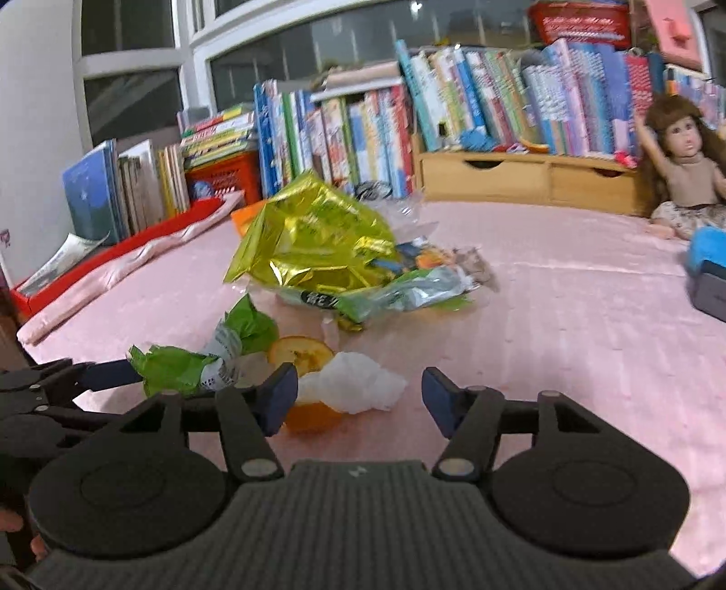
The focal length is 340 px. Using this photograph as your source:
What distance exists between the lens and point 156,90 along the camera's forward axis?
0.79 meters

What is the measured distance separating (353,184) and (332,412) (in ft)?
2.02

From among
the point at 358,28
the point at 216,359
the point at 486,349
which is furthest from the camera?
the point at 358,28

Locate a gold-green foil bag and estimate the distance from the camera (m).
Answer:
[313, 245], 0.284 m

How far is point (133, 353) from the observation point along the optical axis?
18.5 cm

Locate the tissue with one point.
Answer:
(358, 386)

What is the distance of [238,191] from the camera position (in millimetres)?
743

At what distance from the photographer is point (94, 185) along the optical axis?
0.52m

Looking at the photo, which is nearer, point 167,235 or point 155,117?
point 167,235

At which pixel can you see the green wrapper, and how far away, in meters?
(190,368), 0.198 meters

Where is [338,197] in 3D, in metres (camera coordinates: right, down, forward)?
(-0.019, -0.084, 0.298)

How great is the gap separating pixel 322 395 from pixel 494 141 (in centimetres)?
58.5

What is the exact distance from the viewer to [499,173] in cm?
54.9

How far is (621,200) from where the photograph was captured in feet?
1.52

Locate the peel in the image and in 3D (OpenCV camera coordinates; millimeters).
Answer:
[301, 354], at (-33, 37, 192)

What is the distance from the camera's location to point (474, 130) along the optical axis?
56.0cm

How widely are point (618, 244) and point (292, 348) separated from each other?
40.7 centimetres

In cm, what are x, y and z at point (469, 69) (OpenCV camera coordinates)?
(21.4, -42.8, 52.9)

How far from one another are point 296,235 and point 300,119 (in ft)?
1.65

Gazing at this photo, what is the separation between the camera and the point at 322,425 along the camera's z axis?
6.94 inches

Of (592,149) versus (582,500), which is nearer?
(582,500)
